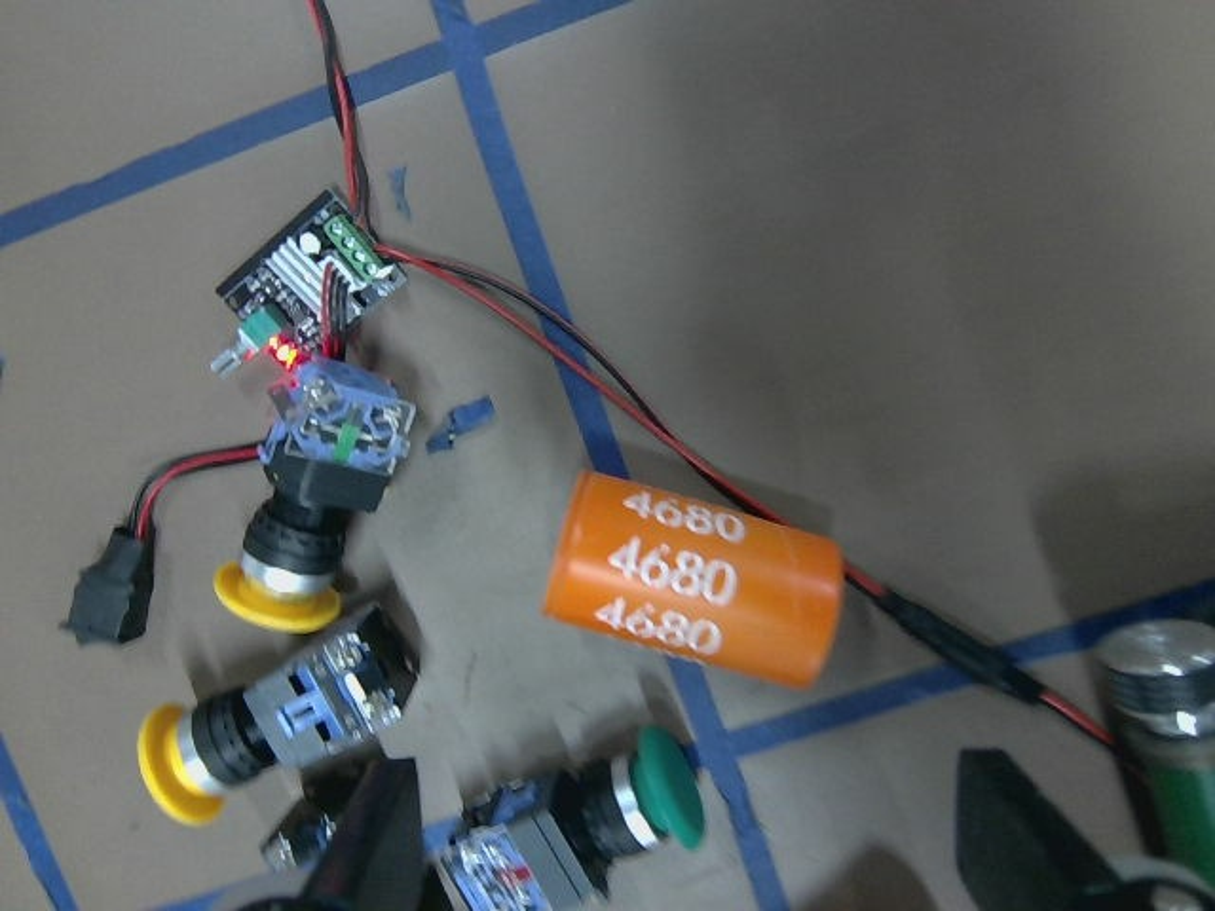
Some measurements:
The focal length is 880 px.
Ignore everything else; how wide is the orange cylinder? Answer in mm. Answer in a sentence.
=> The estimated width of the orange cylinder is 44 millimeters.
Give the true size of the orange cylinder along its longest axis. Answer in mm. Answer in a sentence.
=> At its longest, the orange cylinder measures roughly 80 millimeters.
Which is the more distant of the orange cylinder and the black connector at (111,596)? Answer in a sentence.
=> Out of the orange cylinder and the black connector at (111,596), the one further from the camera is the black connector.
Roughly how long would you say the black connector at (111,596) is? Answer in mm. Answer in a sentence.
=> Tip to tip, the black connector at (111,596) measures about 38 millimeters.
